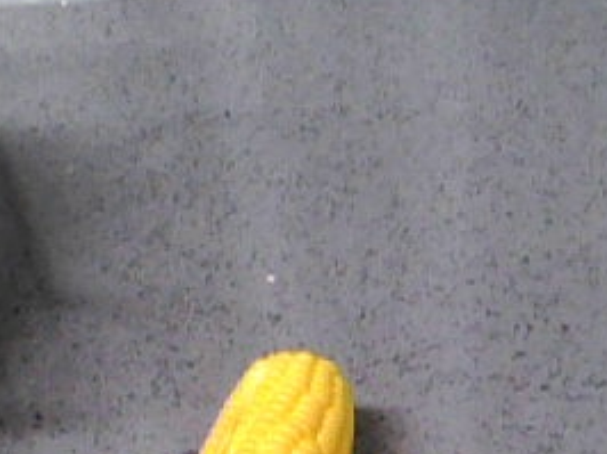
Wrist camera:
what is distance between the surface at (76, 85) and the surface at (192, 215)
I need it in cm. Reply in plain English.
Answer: As the crow flies, the surface at (76, 85) to the surface at (192, 215) is 13.5 centimetres.
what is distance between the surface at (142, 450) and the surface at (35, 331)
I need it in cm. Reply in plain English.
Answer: As the crow flies, the surface at (142, 450) to the surface at (35, 331) is 8.0 centimetres.
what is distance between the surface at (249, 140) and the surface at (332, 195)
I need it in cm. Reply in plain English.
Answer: As the crow flies, the surface at (249, 140) to the surface at (332, 195) is 6.0 centimetres.
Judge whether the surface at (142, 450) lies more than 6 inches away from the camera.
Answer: yes
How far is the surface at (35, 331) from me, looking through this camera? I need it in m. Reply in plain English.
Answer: In camera coordinates, the surface at (35, 331) has a depth of 0.429 metres.
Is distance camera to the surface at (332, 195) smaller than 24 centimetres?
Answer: no
